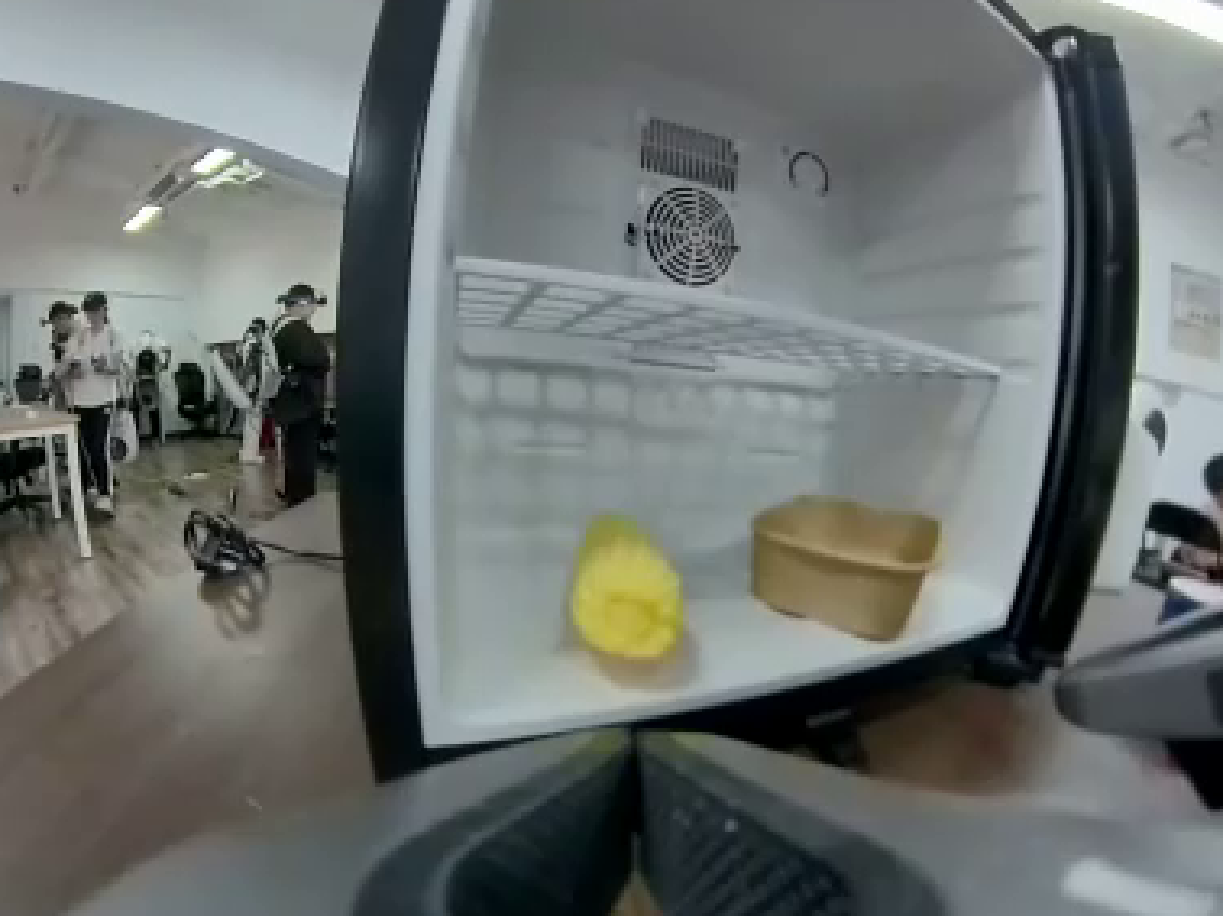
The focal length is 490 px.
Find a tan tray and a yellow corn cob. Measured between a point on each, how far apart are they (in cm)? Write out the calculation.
Tan tray: pixel (842, 568), depth ≈ 25.3 cm
Yellow corn cob: pixel (622, 593), depth ≈ 19.4 cm
Offset across the image ≈ 12.1 cm
Depth offset = 25.3 − 19.4 = 5.9 cm
Distance = √(offset across the image² + depth offset²) = √(12.1² + 5.9²) = 13.5 cm
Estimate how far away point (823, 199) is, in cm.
40.3
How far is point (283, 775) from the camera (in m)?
0.191
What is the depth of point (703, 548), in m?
0.436
